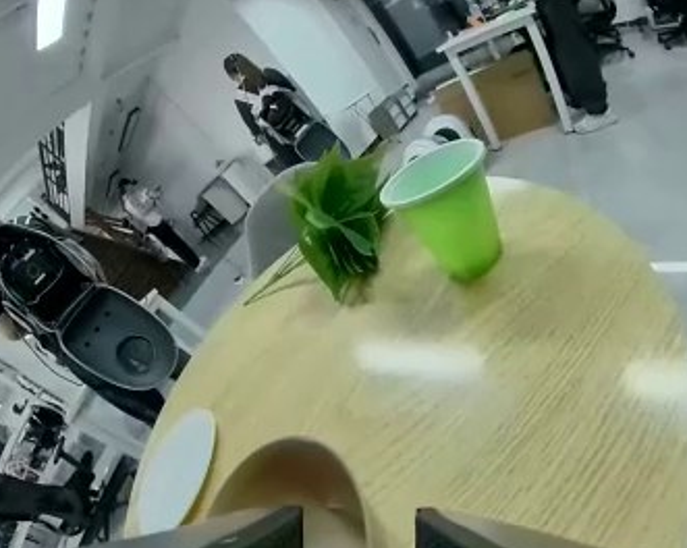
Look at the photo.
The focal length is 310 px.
farther from camera (the surface at (299, 312) vs the surface at (567, 343)) ... the surface at (299, 312)
further back: the surface at (339, 316) or the surface at (607, 326) ... the surface at (339, 316)
distance from camera to the surface at (202, 102) ... 415.6 centimetres
3D distance between the surface at (202, 102) and the surface at (567, 343) ... 514.8 centimetres
camera range to the surface at (465, 509) ... 10.8 centimetres
